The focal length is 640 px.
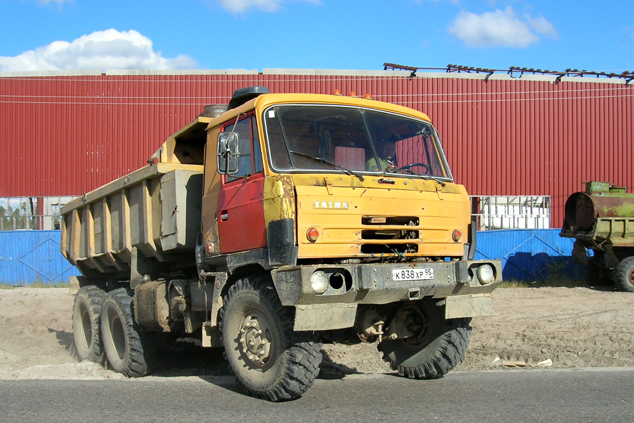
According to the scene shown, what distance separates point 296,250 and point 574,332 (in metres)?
6.73

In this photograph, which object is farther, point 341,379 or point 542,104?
point 542,104

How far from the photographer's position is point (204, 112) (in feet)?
25.7

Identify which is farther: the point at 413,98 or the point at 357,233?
the point at 413,98

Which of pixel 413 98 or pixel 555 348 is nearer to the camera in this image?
pixel 555 348

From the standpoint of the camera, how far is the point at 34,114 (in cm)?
2774

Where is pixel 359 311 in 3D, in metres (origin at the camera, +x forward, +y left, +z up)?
(6.14, -0.41, -0.96)

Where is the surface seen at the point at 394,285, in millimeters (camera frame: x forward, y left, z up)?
(5476, -671, -639)

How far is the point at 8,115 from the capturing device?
27.9 meters

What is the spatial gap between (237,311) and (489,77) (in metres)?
23.7

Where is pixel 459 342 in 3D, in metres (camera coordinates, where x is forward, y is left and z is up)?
(6.43, -1.45, -1.33)

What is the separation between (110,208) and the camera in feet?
30.8

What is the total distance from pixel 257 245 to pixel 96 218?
16.8 feet

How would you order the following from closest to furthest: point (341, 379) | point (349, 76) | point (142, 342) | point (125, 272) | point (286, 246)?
point (286, 246), point (341, 379), point (142, 342), point (125, 272), point (349, 76)

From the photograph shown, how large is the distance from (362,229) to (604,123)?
82.8ft

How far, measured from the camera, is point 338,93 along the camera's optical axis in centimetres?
667

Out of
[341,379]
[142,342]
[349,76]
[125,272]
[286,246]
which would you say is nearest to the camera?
[286,246]

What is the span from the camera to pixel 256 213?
230 inches

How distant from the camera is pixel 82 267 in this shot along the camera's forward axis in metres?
11.0

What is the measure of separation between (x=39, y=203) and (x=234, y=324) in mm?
23809

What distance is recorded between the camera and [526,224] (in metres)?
26.3

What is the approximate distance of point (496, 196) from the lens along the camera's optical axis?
2643 cm

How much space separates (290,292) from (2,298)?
583 inches
